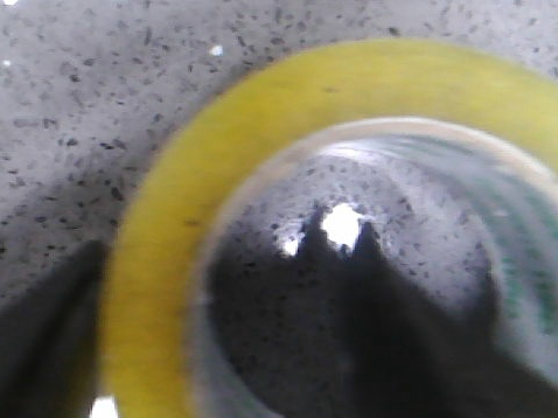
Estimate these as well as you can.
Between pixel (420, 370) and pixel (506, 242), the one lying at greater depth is pixel (506, 242).
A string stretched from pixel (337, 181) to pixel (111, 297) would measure 0.073m.
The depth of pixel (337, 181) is 0.153m.
